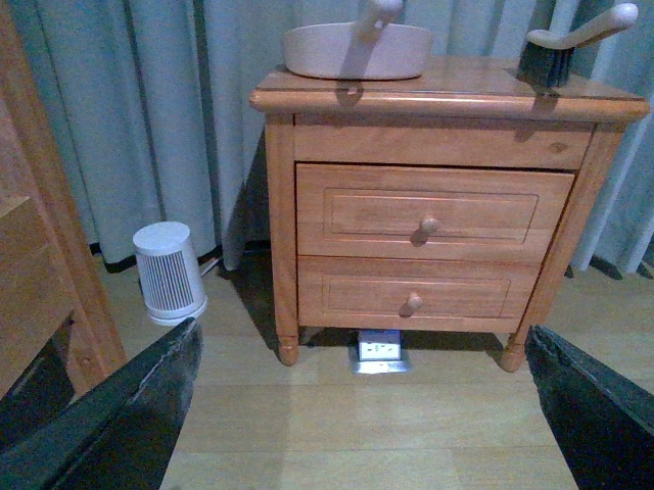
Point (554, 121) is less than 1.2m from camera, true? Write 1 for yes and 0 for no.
1

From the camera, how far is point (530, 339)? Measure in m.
It's roughly 0.106m from the lens.

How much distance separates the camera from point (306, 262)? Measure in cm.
Around 64.3cm.

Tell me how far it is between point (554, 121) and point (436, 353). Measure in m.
Straight line: 0.475m.

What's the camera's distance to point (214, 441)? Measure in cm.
Maybe 65.0cm.

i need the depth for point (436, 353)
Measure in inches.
Roughly 31.8in from the viewpoint.

